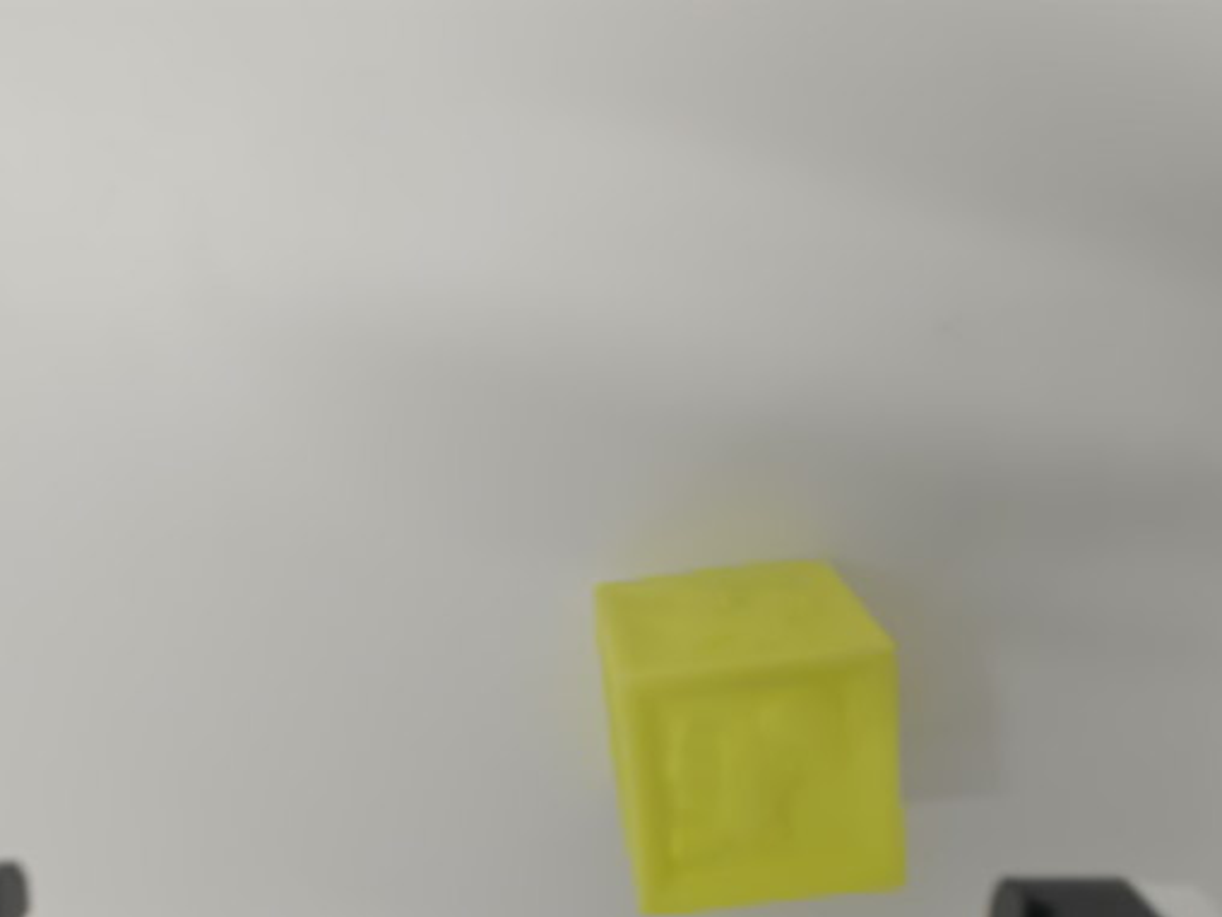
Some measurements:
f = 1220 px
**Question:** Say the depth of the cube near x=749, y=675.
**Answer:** 23.9 cm.

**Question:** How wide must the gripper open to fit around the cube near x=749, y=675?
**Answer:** 5.6 cm.

